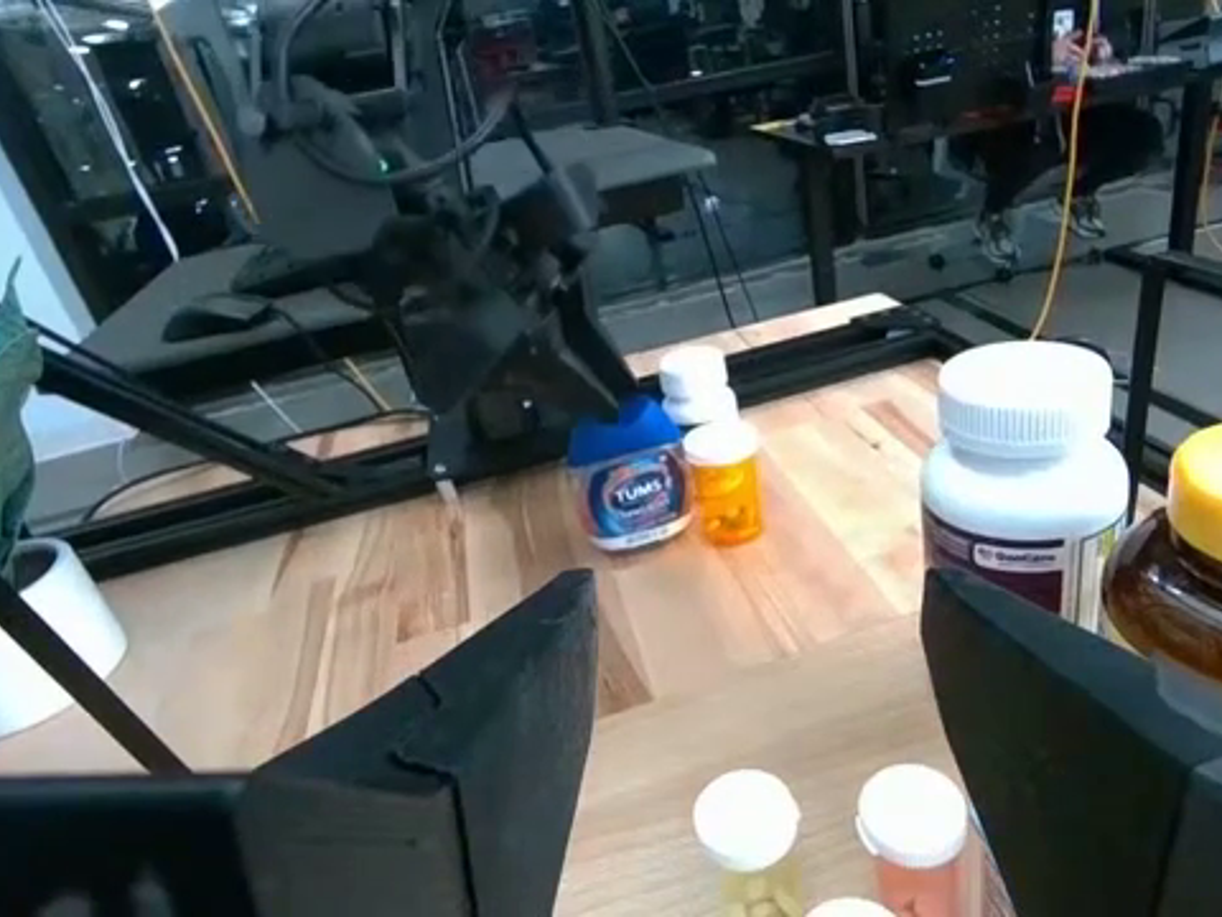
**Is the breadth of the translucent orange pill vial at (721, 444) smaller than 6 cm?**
Yes.

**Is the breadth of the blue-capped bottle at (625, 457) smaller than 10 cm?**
Yes.

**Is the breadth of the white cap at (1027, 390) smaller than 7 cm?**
Yes.

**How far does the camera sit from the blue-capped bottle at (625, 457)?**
I'd say 47.9 cm.

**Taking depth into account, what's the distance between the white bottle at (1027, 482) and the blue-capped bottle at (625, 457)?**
Close to 27.4 cm.

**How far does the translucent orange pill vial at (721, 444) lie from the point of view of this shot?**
Somewhere near 48.0 cm.

